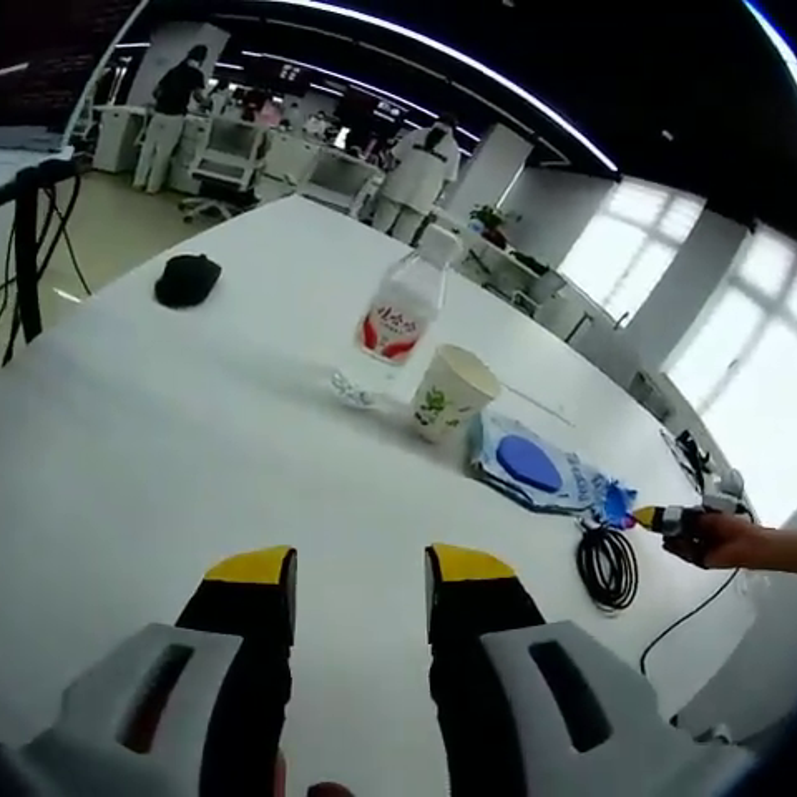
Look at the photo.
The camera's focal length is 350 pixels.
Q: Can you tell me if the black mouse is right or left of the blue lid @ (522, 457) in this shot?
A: left
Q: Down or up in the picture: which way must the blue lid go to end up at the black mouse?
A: up
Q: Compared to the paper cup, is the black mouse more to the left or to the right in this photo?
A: left
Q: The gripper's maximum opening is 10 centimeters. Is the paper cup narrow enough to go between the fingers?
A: yes
